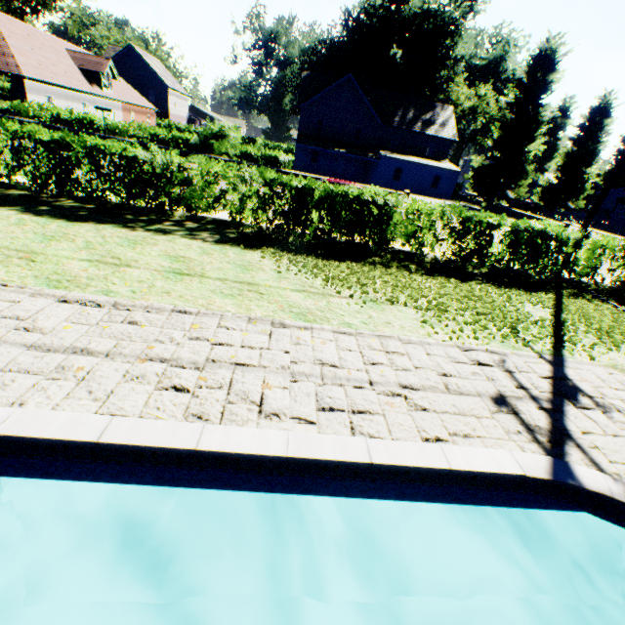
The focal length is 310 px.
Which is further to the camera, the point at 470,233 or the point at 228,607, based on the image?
the point at 470,233

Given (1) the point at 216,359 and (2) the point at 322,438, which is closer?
(2) the point at 322,438

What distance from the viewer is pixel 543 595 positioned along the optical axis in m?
4.11

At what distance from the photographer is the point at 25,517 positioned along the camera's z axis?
325 centimetres

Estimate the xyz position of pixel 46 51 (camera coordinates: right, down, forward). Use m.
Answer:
(-24.32, -23.88, 28.56)

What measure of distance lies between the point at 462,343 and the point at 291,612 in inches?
193

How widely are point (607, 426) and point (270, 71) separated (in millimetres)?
98659

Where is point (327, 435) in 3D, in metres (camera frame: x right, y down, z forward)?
(0.16, 1.28, 3.25)

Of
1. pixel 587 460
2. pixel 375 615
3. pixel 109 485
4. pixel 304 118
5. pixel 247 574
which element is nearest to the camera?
pixel 109 485

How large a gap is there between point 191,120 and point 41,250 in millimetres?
69519

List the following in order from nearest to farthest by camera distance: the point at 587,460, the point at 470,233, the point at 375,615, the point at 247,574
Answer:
the point at 587,460
the point at 247,574
the point at 375,615
the point at 470,233

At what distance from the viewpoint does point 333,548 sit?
387 cm

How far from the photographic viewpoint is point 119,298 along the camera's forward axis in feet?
16.2

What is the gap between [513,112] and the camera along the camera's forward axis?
1245 inches

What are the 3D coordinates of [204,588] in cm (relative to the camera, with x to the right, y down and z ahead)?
(-144, 369, 418)

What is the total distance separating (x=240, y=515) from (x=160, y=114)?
6311cm

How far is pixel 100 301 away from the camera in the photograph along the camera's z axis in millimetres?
4766

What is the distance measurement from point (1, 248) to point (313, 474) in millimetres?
6858

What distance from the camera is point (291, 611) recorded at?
14.2ft

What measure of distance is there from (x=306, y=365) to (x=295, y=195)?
6.32 meters

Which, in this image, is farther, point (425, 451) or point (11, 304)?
point (11, 304)

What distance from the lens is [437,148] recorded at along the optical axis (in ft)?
136

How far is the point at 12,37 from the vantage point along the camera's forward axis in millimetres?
25172
